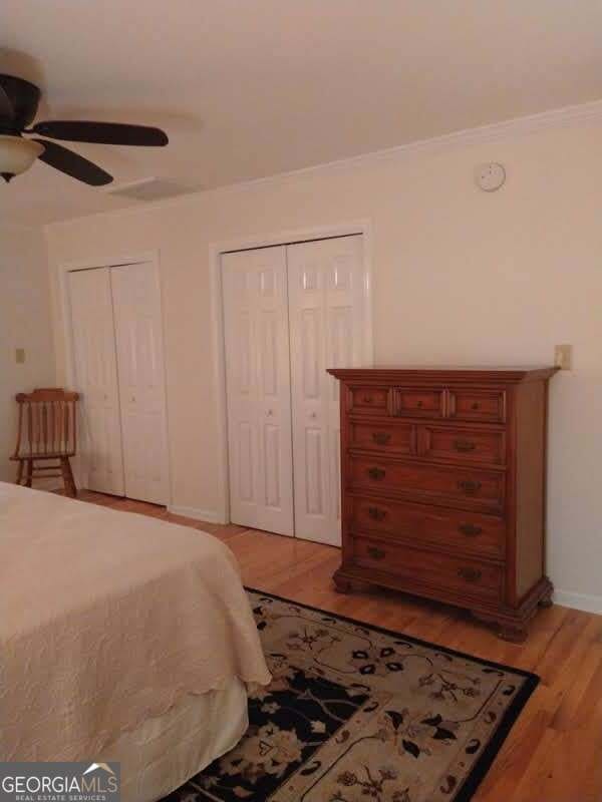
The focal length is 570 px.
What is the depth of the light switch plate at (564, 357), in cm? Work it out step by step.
Edge pixels: (563, 344), (563, 370)
True span ≈ 12.6 cm
Span in pixels = 370 - 344 = 26 px
Depth = focal length · true span / span in pixels = 570 · 12.6 / 26 = 276.2 cm
